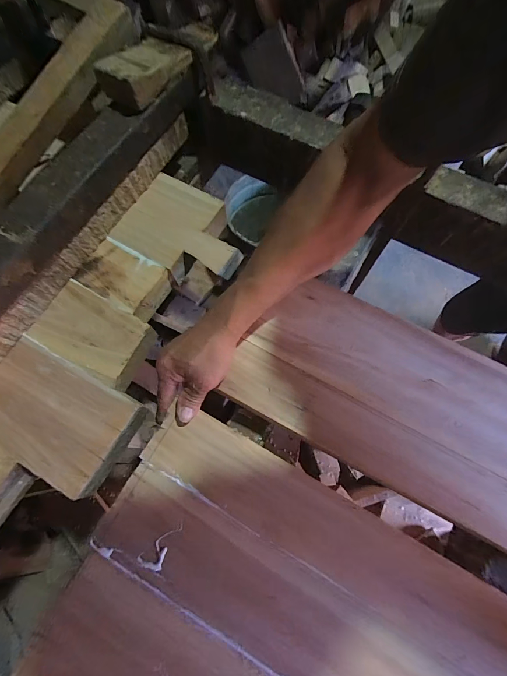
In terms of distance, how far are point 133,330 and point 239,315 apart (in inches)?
6.09

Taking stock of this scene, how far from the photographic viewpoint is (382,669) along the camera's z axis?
31.2 centimetres

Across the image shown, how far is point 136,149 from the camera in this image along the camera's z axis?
0.436 meters

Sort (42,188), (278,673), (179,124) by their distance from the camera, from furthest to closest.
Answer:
(179,124) → (42,188) → (278,673)

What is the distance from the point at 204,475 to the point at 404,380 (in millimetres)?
264

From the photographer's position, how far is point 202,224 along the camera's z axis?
47.6 cm

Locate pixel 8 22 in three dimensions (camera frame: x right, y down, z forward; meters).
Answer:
(-0.382, -0.492, 0.505)

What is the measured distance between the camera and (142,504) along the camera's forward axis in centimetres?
35.8

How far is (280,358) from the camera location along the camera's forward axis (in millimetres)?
407

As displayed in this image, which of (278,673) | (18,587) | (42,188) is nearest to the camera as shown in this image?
(278,673)

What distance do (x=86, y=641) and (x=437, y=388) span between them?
0.459 m

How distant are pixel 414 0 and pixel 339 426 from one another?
1806 mm

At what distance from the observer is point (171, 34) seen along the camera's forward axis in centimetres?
42.9

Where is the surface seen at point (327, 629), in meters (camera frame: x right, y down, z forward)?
(0.073, 0.288, 0.320)

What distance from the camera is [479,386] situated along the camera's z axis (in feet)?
1.284

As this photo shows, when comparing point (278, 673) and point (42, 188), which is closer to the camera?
point (278, 673)

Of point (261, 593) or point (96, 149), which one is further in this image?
point (96, 149)

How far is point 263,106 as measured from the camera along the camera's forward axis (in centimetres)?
48.3

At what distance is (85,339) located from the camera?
1.375 ft

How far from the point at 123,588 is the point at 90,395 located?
0.680 feet

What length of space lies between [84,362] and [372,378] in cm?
35.9

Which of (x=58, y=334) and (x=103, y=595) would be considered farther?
(x=58, y=334)

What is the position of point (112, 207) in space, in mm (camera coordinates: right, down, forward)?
(-196, -182, 450)
